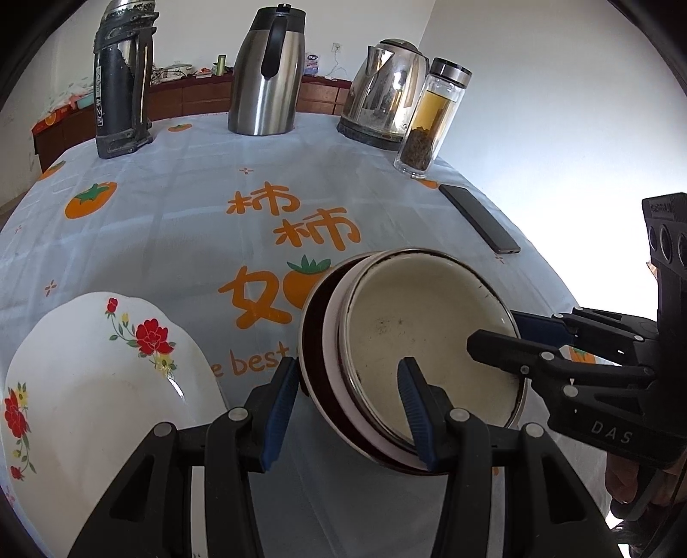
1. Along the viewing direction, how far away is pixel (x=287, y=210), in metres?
Close to 0.262m.
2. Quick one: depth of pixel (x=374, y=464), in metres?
Close to 0.133m.
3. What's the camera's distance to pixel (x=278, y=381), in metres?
I'd estimate 0.097m.
